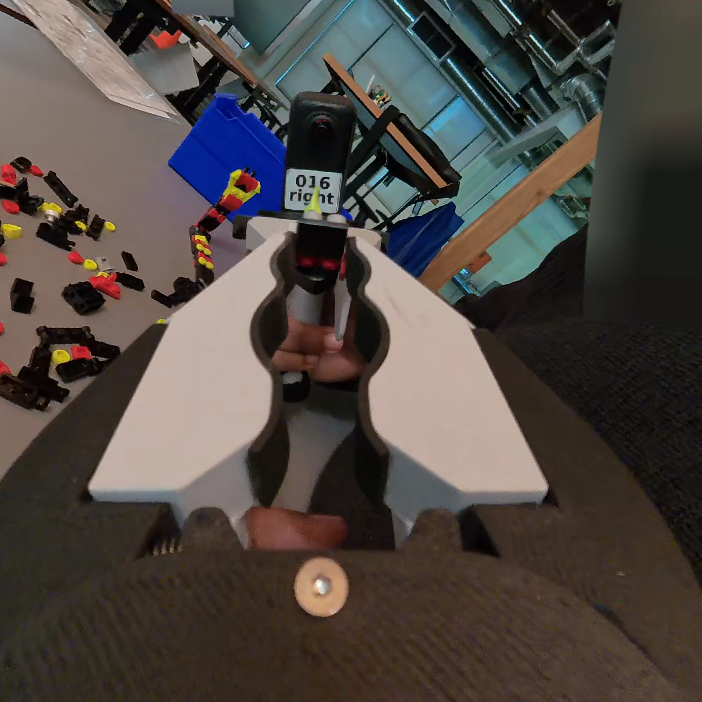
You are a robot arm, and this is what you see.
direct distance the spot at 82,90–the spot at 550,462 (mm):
588
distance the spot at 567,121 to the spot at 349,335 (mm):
4601
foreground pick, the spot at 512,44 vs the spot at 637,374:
spot at 637,374
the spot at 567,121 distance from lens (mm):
3896
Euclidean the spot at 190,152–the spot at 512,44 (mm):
5475
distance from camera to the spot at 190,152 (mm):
498
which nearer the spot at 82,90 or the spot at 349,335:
spot at 349,335
